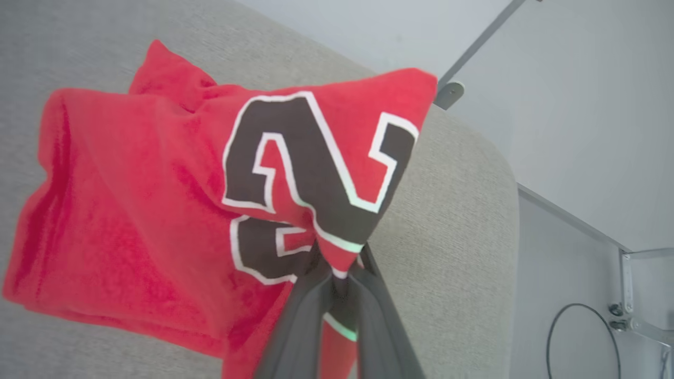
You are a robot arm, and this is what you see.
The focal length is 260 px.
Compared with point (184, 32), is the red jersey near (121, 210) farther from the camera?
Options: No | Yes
No
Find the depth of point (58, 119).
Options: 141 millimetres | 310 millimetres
141 millimetres
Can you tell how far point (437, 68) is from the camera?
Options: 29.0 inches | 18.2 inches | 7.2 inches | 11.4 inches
18.2 inches
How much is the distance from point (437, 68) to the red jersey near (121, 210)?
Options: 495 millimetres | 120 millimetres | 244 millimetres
495 millimetres
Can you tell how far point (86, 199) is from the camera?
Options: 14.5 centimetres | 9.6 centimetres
14.5 centimetres
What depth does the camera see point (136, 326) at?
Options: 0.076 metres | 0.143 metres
0.143 metres
